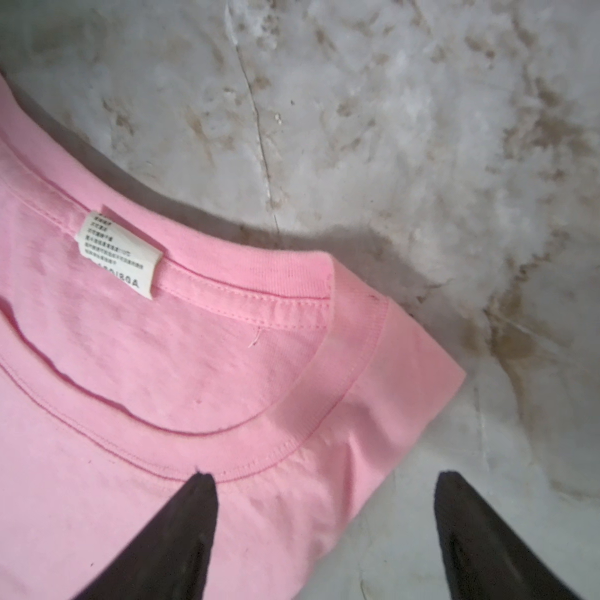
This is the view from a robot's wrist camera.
Q1. The pink t-shirt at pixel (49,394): how far in front of the fingers, along the direction the hand points? Tell me briefly.
A1. 5 centimeters along the approach axis.

Q2. The pink t-shirt, left of the hand or right of it? Tell me briefly.
A2. left

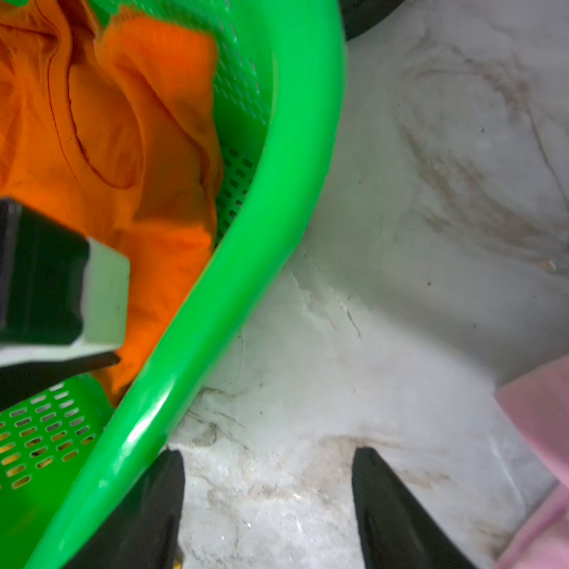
Q3. The basket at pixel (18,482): how far in front of the fingers, along the direction the hand points? Tell me briefly.
A3. 4 centimeters along the approach axis.

Q4. The basket, left of the hand or right of it? Tell me briefly.
A4. left

